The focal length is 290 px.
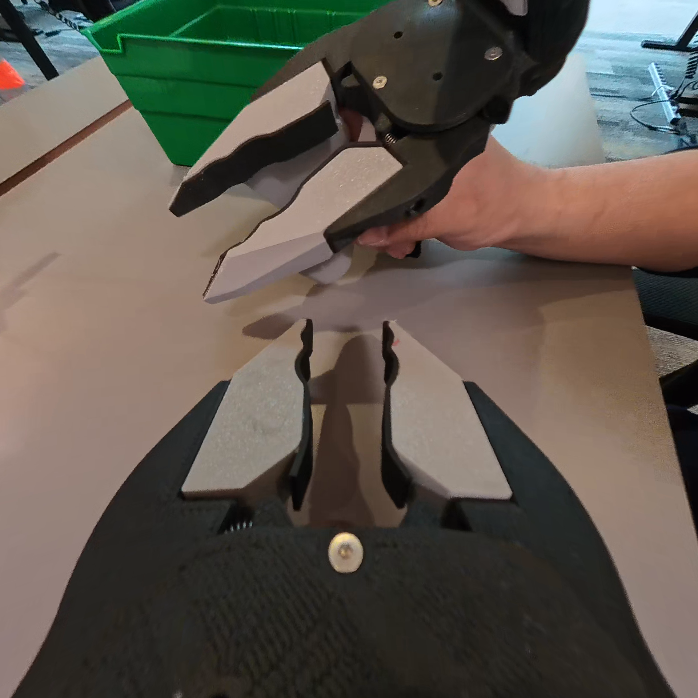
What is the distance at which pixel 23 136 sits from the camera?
0.352 meters

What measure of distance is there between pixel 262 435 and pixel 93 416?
170 millimetres

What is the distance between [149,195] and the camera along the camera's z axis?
0.952ft

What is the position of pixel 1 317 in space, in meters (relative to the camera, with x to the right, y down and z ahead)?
(-0.258, -0.023, 0.217)

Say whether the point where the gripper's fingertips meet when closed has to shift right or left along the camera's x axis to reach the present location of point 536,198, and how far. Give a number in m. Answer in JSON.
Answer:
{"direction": "right", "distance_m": 0.113}

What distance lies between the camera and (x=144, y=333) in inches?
8.23

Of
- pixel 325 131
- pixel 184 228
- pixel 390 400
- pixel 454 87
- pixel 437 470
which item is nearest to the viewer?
pixel 437 470

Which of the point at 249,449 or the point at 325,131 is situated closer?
the point at 249,449

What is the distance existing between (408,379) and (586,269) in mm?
230

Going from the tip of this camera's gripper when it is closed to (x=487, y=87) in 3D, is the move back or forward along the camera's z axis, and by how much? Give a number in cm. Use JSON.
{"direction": "back", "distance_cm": 4.6}

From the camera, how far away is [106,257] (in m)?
0.248

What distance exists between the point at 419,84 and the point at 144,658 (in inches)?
6.74

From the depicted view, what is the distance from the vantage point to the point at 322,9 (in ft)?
1.068

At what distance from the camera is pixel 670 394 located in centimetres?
41.2

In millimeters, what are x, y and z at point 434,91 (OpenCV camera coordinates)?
(33, -98, 112)

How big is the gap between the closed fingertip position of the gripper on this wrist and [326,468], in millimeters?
82

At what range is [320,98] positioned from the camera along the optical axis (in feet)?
0.431

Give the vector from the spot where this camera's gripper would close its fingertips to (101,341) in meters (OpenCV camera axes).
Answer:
(-0.174, 0.010, 0.053)

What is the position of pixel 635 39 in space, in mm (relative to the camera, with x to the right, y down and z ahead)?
(2552, -2759, 2607)

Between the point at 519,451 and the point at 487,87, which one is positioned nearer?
the point at 519,451

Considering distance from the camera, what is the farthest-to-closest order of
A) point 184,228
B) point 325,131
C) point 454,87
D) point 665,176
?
point 184,228 → point 665,176 → point 325,131 → point 454,87

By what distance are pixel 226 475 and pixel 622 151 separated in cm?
260.4

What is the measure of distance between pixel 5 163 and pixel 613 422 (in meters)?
0.609

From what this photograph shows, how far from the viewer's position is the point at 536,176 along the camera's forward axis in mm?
171

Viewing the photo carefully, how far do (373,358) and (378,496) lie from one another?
0.272 feet

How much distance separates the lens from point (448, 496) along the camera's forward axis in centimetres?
6.3

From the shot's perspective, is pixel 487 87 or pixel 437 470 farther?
pixel 487 87
